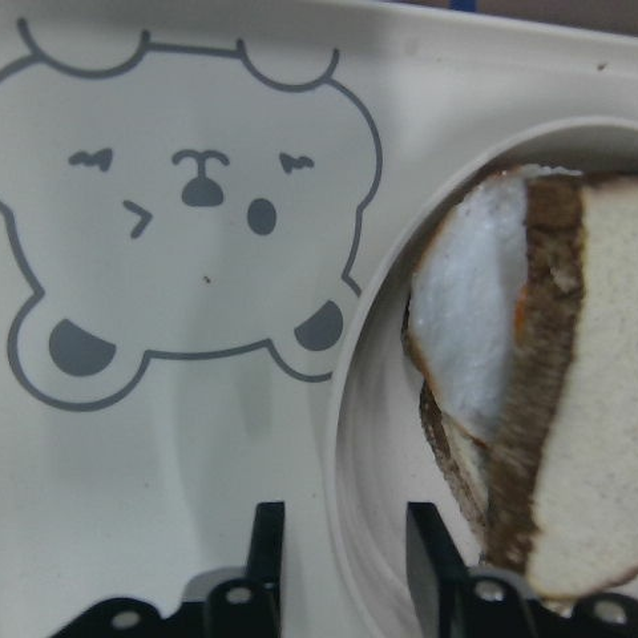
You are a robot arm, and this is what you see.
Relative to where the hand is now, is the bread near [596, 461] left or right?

right

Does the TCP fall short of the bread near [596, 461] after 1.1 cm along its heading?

Yes.

